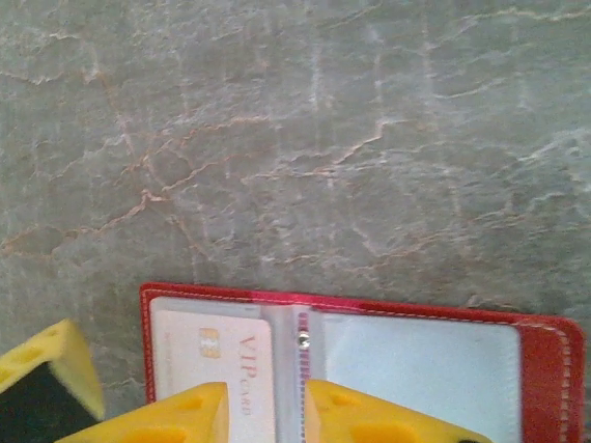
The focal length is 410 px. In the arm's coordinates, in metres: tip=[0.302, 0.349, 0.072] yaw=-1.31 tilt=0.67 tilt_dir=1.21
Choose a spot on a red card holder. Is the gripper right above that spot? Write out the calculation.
Red card holder: pixel (551, 339)
Spot straight below the gripper: (343, 341)
Offset right in the picture ≈ 0.057 m
Offset up in the picture ≈ 0.009 m
Picture right, in the arm's axes = (cos(yaw), sin(yaw)) = (cos(-1.31), sin(-1.31)) = (0.258, -0.966)
Picture up, in the arm's axes = (-sin(yaw), cos(yaw)) = (0.966, 0.258)
Move = offset right × picture right + offset up × picture up = 0.057 × (0.258, -0.966) + 0.009 × (0.966, 0.258) = (0.023, -0.053) m
Goal = tip + move = (0.302, 0.349) + (0.023, -0.053) = (0.325, 0.296) m
Distance to move = √(0.023² + (-0.053)²) = 0.058 m
Lined up (within 0.02 m)? 0.058 ≥ 0.02, so no
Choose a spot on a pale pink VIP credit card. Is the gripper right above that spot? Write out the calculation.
Pale pink VIP credit card: pixel (198, 348)
Spot straight below the gripper: (343, 341)
Offset right in the picture ≈ -0.059 m
Offset up in the picture ≈ -0.012 m
Picture right, in the arm's axes = (cos(yaw), sin(yaw)) = (cos(-1.31), sin(-1.31)) = (0.258, -0.966)
Picture up, in the arm's axes = (-sin(yaw), cos(yaw)) = (0.966, 0.258)
Move = offset right × picture right + offset up × picture up = -0.059 × (0.258, -0.966) + (-0.012) × (0.966, 0.258) = (-0.027, 0.054) m
Goal = tip + move = (0.302, 0.349) + (-0.027, 0.054) = (0.275, 0.403) m
Distance to move = √((-0.027)² + 0.054²) = 0.060 m
Lined up (within 0.02 m)? 0.060 ≥ 0.02, so no
